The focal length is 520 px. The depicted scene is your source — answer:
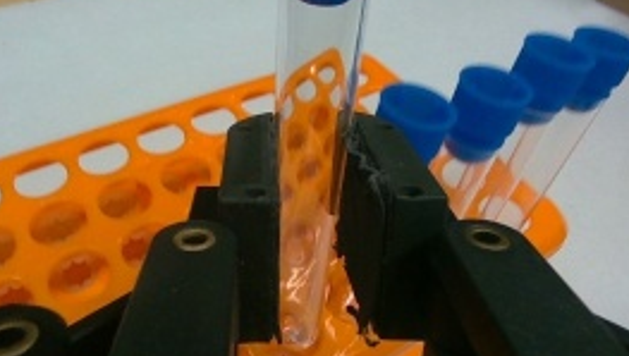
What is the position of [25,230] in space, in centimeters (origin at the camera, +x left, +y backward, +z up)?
(9.2, -15.8, -1.7)

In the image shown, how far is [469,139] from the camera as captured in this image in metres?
0.12

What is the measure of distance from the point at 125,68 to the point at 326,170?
24.7cm

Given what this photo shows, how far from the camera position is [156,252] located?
0.07 m

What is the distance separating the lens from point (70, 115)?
0.26 meters

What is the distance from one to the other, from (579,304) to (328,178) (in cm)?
4.0

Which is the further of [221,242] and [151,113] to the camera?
[151,113]

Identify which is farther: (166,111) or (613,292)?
(613,292)

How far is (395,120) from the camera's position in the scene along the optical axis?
9.4 cm

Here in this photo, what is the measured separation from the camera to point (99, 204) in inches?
6.68

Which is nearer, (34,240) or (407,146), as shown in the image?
(407,146)

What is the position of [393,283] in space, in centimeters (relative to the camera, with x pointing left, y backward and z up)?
(-1.2, -8.1, -1.6)

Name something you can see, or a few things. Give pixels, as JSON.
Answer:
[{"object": "clear test tube", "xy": [316, 151]}]

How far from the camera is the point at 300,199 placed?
0.298ft

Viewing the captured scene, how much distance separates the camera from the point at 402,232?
0.08m

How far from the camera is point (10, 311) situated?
6.0 centimetres

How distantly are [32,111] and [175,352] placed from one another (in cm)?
25.5
